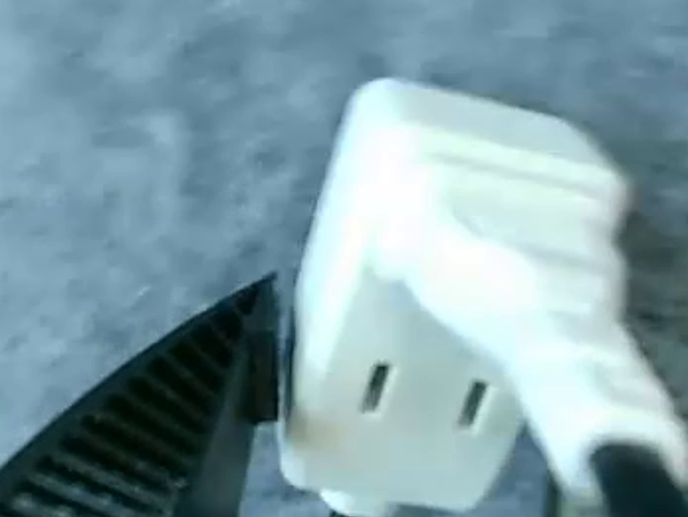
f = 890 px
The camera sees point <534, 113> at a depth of 4.0 inches.
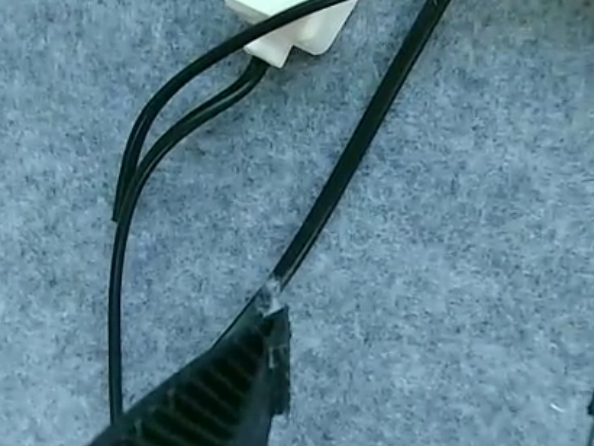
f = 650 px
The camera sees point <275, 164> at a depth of 6.9 inches.
